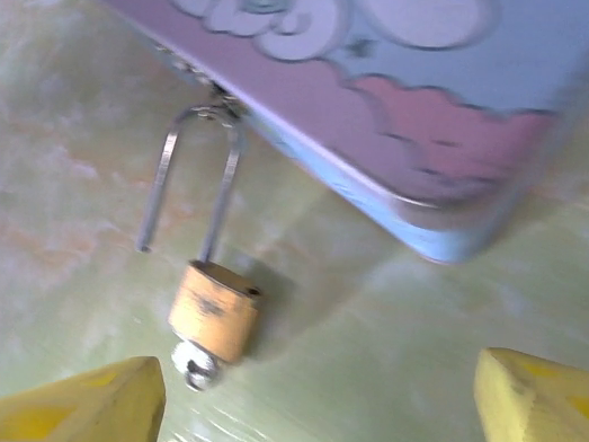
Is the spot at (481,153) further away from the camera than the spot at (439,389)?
no

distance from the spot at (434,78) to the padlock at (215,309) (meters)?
I'd say 0.103 m.

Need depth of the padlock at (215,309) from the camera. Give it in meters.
Somewhere near 0.149 m.

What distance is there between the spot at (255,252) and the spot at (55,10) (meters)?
My estimate is 0.199 m.

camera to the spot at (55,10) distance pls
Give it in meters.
It's roughly 0.250 m from the lens.

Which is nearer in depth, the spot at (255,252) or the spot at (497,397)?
The spot at (497,397) sits closer.

